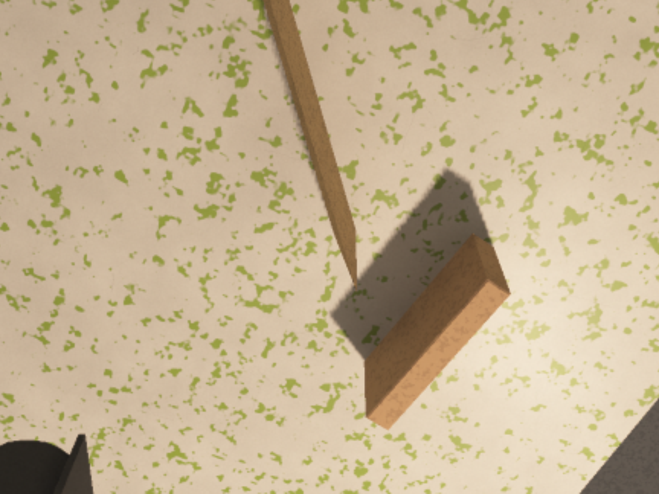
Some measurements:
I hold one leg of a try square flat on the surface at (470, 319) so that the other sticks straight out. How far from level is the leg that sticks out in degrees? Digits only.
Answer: 90
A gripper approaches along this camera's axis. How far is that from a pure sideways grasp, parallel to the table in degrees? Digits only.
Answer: 64
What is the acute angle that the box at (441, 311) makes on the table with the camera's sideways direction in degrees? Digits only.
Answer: 56
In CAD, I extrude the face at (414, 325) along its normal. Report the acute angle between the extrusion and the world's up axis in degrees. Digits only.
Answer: 90
